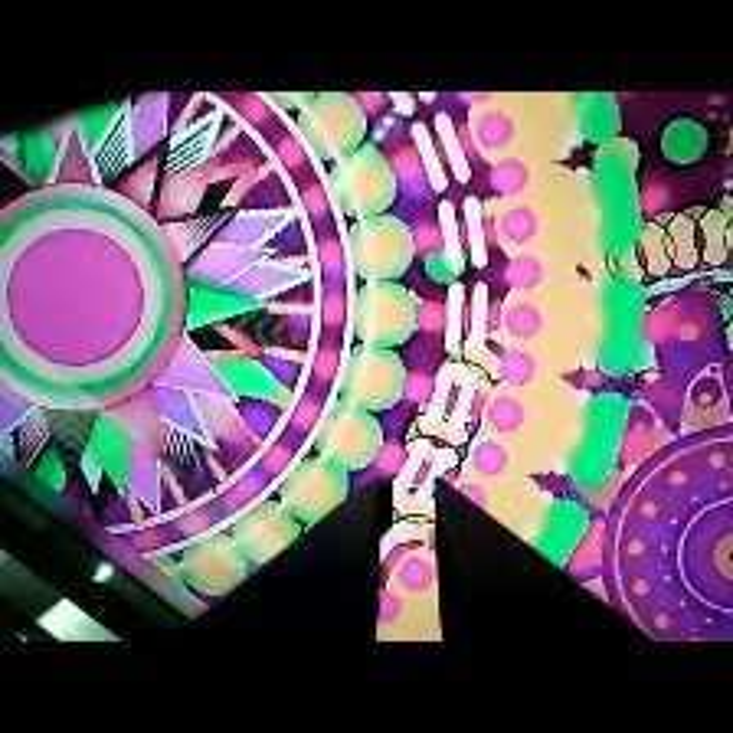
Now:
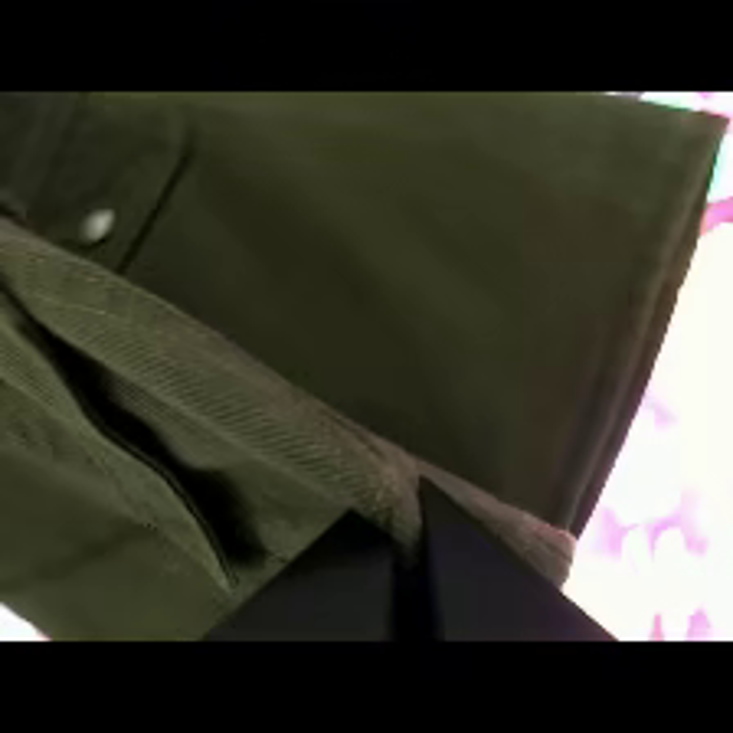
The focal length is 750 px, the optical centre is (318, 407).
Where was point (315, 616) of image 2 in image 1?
on the gripper
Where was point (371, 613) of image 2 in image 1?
on the gripper
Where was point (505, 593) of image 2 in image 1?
on the gripper
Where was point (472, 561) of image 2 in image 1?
on the gripper
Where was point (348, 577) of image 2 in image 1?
on the gripper
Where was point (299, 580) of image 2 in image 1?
on the gripper
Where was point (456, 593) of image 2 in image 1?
on the gripper
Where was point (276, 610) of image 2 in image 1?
on the gripper
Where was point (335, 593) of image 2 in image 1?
on the gripper
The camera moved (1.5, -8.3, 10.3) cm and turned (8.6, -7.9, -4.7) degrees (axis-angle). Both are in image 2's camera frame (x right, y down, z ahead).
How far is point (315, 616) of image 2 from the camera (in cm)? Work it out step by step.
Same point in image 1: it moves with the camera, so can't triangulate
Depth ≈ 10.4 cm
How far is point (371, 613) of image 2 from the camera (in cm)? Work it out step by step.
Same point in image 1: it moves with the camera, so can't triangulate
Depth ≈ 10.7 cm
